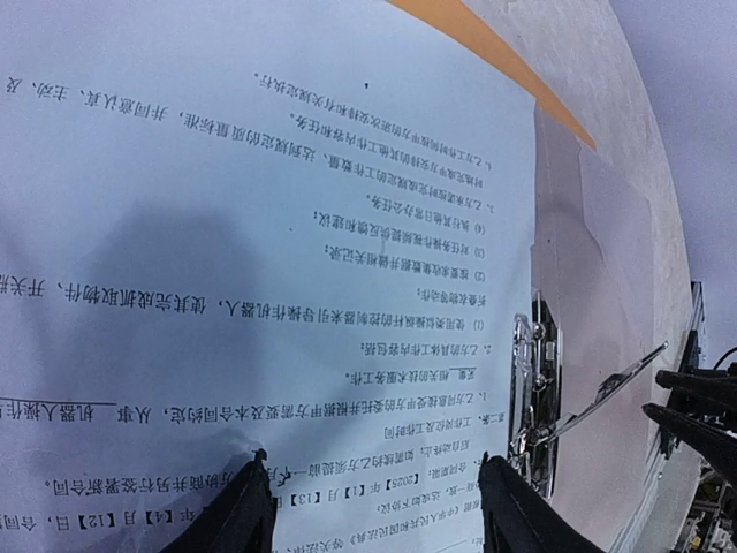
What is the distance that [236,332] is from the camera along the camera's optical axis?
9.3cm

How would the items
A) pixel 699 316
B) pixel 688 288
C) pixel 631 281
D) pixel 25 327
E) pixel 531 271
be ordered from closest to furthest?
pixel 25 327 < pixel 531 271 < pixel 631 281 < pixel 688 288 < pixel 699 316

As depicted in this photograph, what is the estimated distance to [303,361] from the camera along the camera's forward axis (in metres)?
0.103

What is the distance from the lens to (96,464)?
68mm

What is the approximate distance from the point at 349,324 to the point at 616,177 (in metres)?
0.288

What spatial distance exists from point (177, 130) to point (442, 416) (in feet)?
0.384

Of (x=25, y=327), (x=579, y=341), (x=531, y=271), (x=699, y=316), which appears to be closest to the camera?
(x=25, y=327)

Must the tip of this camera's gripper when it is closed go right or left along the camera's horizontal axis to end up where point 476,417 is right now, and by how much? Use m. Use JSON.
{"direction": "right", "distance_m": 0.038}

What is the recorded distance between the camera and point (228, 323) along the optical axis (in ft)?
0.302

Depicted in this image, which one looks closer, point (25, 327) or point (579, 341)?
point (25, 327)

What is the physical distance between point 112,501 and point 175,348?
1.58 inches

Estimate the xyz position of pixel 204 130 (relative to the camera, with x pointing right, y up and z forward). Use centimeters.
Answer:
(-4.1, 3.7, 9.2)

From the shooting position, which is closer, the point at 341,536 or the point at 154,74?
the point at 154,74

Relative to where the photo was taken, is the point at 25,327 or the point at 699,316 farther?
the point at 699,316

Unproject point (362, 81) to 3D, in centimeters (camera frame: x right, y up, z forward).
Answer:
(-0.2, 6.4, 12.2)

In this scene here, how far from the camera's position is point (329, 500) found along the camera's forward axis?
0.340 ft

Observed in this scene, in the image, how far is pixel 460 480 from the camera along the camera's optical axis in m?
0.133

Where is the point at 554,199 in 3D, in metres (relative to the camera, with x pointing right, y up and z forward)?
(0.100, 0.042, 0.202)

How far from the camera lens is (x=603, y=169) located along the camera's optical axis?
0.876 ft

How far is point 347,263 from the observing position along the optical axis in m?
0.114

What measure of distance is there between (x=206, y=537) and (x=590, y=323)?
0.235 meters

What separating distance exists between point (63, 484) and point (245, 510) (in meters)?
0.042

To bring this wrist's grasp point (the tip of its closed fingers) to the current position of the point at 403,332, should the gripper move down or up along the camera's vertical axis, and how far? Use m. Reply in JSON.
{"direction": "up", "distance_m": 0.034}

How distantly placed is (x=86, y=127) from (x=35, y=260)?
0.032 metres

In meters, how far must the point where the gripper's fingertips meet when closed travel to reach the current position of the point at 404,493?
0.033

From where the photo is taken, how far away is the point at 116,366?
7.4 centimetres

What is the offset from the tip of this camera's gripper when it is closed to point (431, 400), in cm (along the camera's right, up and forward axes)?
(1.9, 1.1, 3.4)
